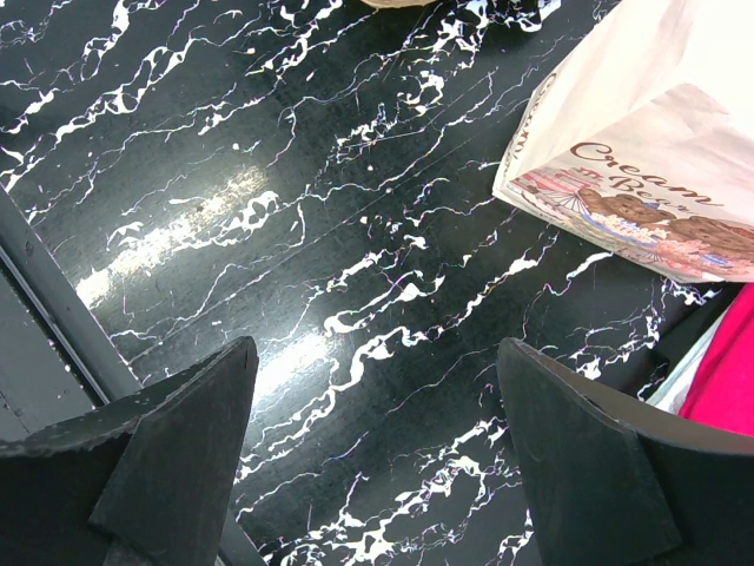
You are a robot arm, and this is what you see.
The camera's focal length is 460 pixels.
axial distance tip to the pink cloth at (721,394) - 0.100m
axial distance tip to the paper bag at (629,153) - 0.130m
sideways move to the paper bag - right by 0.135m
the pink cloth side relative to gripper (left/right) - right
